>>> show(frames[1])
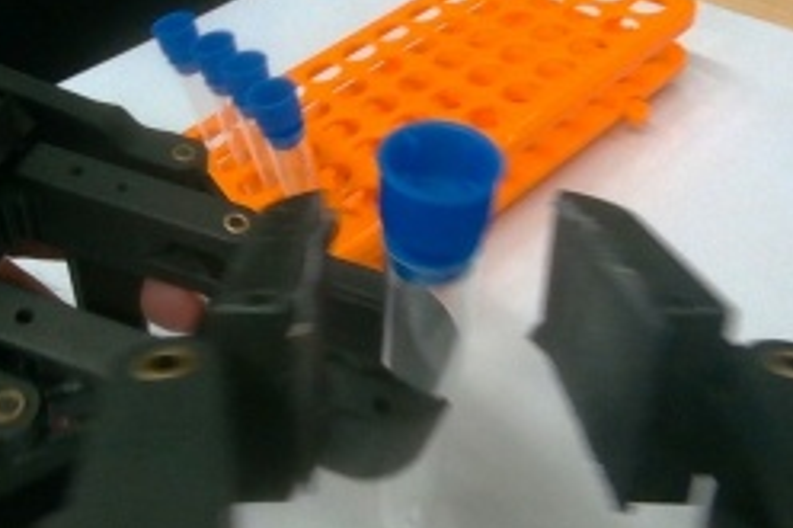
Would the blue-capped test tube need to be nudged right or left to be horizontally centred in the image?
Right.
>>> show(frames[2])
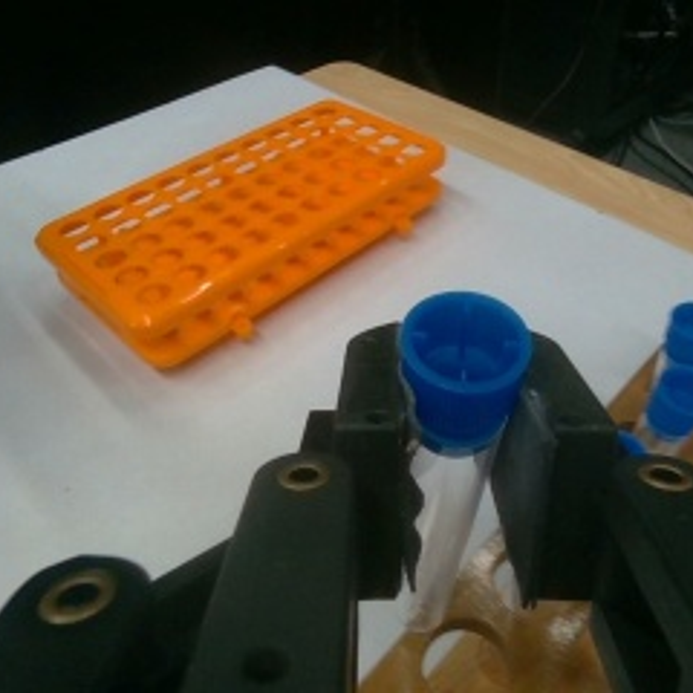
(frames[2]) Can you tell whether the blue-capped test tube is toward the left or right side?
Right.
